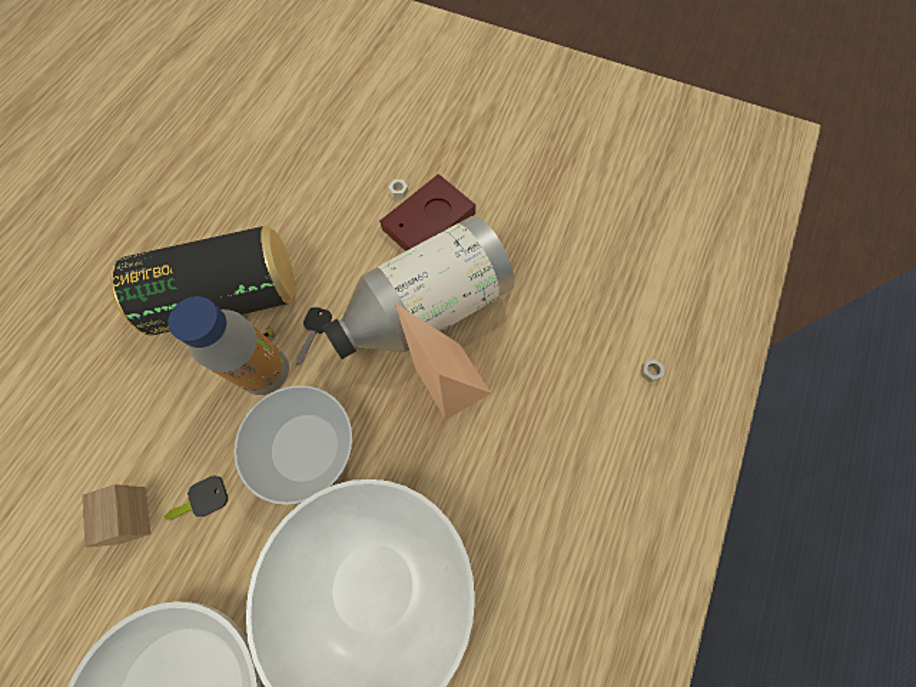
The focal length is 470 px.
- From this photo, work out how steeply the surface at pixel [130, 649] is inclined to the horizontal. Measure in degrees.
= 40
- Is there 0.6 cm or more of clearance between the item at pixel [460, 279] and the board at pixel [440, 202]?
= yes
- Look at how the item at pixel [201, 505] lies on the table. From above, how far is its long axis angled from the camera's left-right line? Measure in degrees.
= 27
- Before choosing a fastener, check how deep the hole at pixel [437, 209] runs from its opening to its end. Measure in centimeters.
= 0.3
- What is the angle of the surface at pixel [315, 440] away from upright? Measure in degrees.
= 90
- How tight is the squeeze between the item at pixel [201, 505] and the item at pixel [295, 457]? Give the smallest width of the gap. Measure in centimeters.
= 3.5
